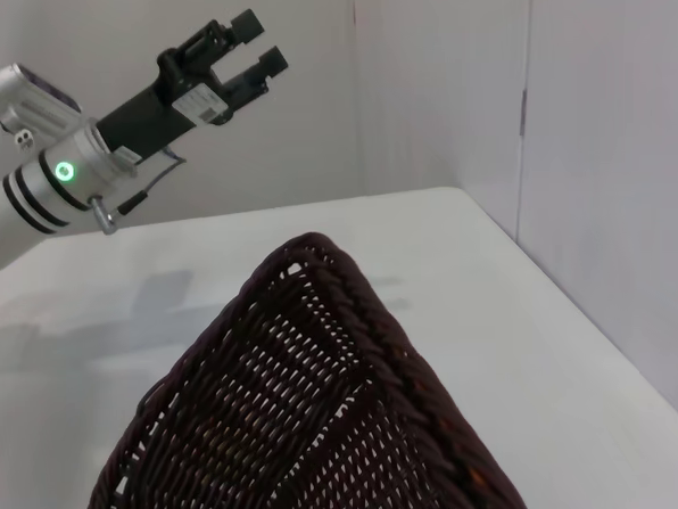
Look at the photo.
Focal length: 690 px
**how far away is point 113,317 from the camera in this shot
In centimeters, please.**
I'd say 69.2cm.

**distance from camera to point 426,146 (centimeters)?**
Roughly 100.9cm.

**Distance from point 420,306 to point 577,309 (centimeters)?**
Estimated: 14.3cm.

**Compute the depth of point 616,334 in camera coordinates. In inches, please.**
The camera is 22.2in from point 616,334.

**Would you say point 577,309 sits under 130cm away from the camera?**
Yes

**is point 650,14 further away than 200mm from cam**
Yes

